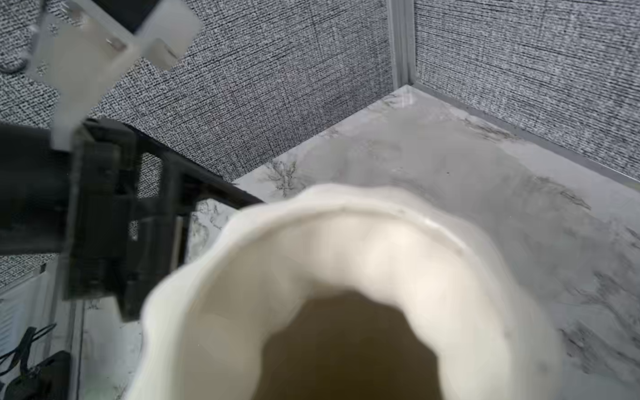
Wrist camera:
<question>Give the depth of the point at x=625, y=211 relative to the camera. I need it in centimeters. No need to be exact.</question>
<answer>35 centimeters.</answer>
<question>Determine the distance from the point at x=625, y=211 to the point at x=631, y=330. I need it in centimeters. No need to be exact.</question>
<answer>16 centimeters.</answer>
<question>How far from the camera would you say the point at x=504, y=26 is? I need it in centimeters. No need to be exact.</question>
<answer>47 centimeters.</answer>
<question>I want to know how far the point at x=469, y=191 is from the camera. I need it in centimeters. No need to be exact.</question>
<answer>45 centimeters.</answer>
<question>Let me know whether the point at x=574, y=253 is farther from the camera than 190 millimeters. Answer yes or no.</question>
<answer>Yes.</answer>
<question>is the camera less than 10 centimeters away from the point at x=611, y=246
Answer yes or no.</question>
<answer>No.</answer>
